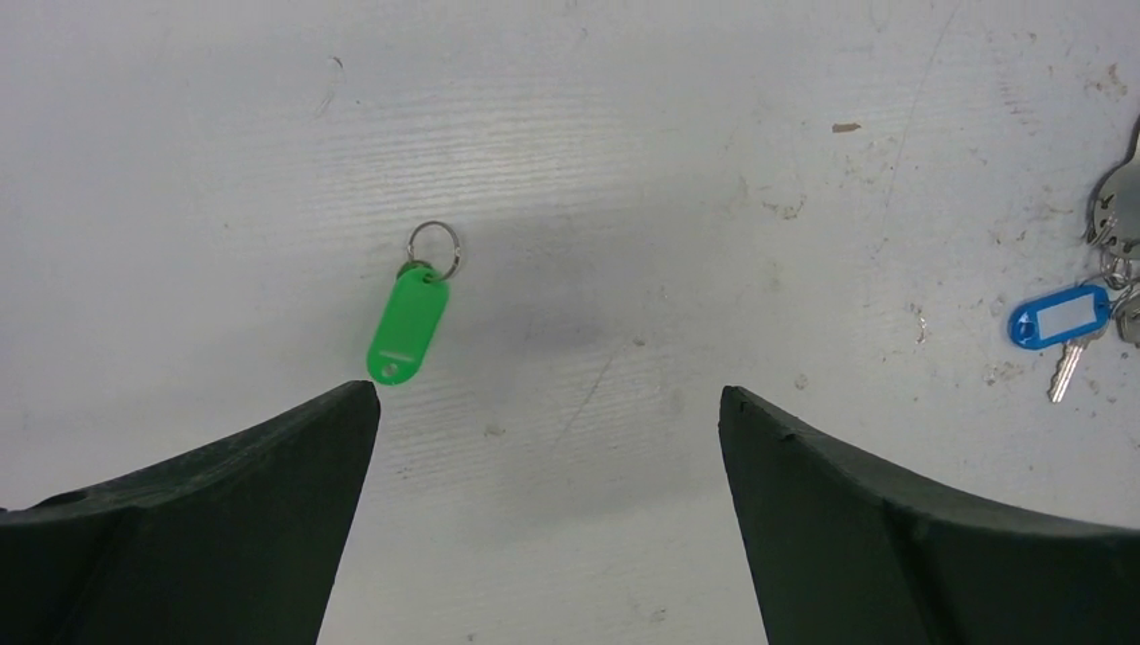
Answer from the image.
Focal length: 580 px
In a swap of the green tag located at (417, 301) and the blue tag located at (1066, 315), is the green tag located at (417, 301)'s trip across the image toward the left or right?
Answer: Right
If tape were laid horizontally from the left edge of the picture, which would it reach using less tape, the blue tag located at (1066, 315) or the green tag located at (417, 301)?
Answer: The green tag
